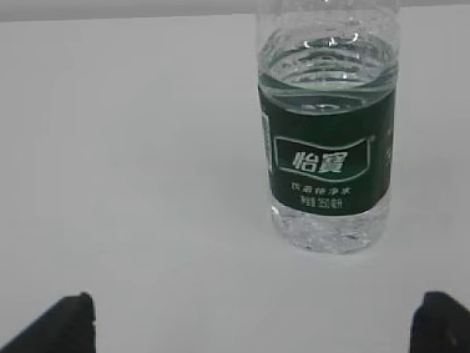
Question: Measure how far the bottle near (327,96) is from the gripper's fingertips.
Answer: approx. 5.5 inches

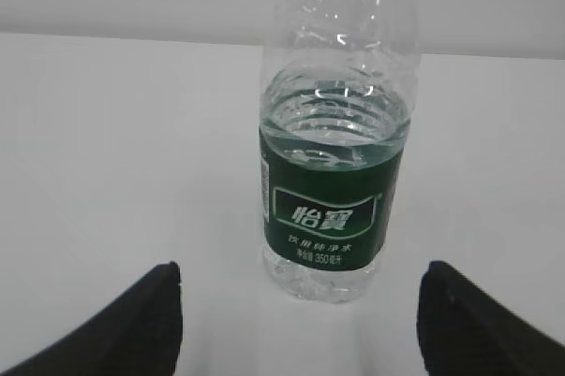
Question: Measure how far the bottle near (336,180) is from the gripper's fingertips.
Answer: approx. 2.2 inches

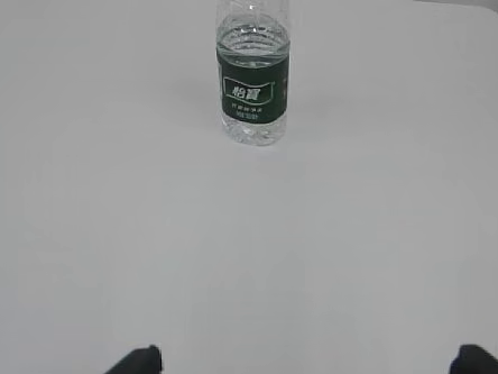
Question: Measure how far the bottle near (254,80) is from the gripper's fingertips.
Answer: approx. 14.3 inches

